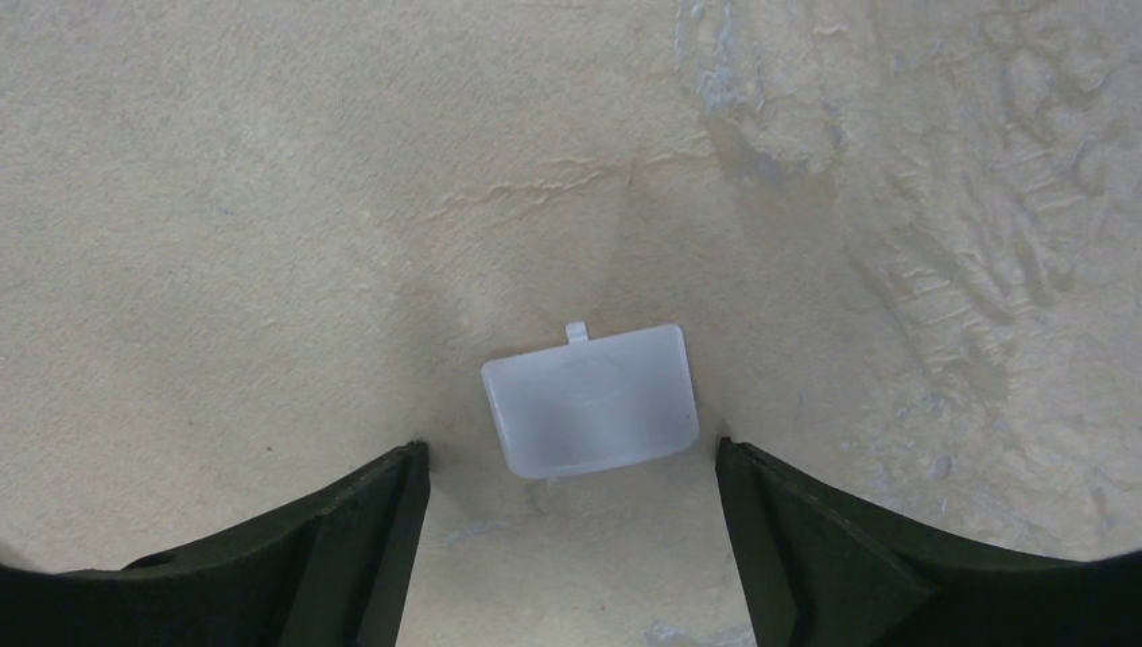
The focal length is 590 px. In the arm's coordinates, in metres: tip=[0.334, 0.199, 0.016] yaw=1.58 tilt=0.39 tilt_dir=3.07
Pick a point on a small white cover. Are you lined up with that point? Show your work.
Small white cover: at (593, 396)
Spot straight below the gripper: (574, 435)
Error right in the picture: about 0.004 m
Error up in the picture: about 0.014 m
Picture right, in the arm's axes = (cos(yaw), sin(yaw)) = (cos(1.58), sin(1.58)) = (-0.009, 1.000)
Picture up, in the arm's axes = (-sin(yaw), cos(yaw)) = (-1.000, -0.009)
Move = error right * picture right + error up * picture up = 0.004 * (-0.009, 1.000) + 0.014 * (-1.000, -0.009) = (-0.014, 0.004) m
Target = tip + move = (0.334, 0.199) + (-0.014, 0.004) = (0.320, 0.203) m
Distance to move = sqrt((-0.014)^2 + 0.004^2) = 0.015 m
Lined up (within 0.02 m)? 0.015 < 0.02, so yes
